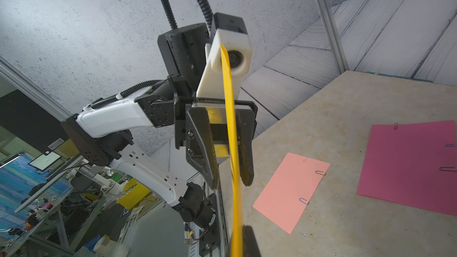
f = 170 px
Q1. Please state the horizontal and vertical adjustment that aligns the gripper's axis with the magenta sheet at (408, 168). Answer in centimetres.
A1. 33.7 cm right and 13.4 cm down

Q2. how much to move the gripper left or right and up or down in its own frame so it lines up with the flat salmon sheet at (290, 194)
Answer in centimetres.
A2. 12.4 cm right and 26.3 cm down

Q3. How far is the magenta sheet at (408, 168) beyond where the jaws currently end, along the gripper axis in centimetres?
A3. 22.8 cm

